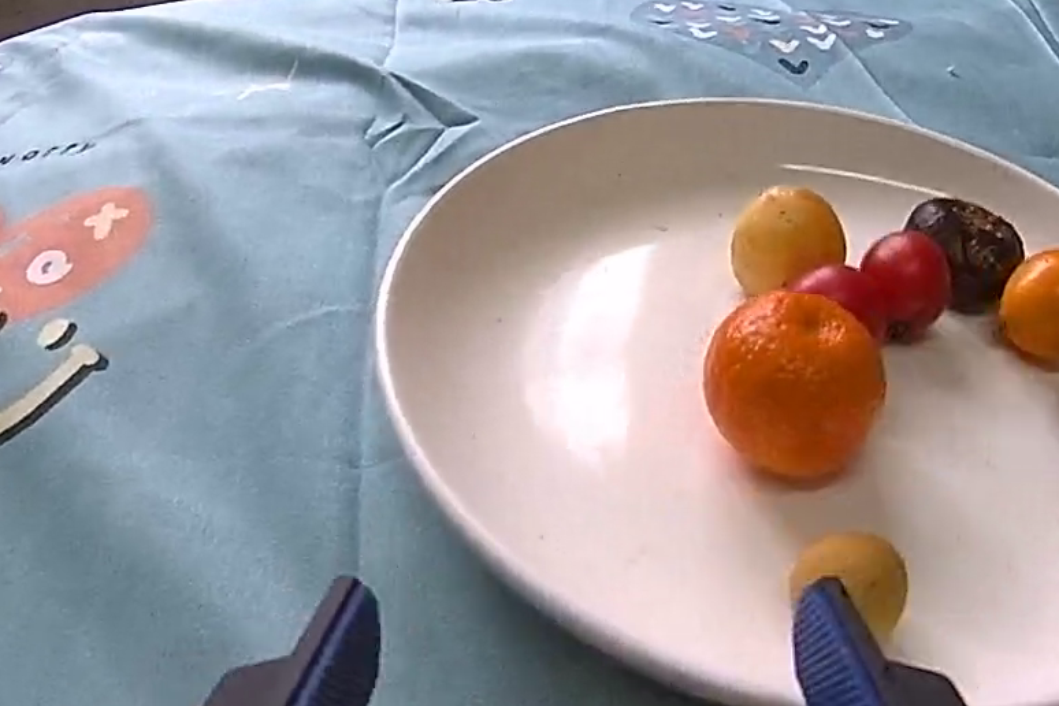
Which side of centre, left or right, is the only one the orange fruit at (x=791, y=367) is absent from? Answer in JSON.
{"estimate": "left"}

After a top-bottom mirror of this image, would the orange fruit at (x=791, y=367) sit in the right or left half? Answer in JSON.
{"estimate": "right"}

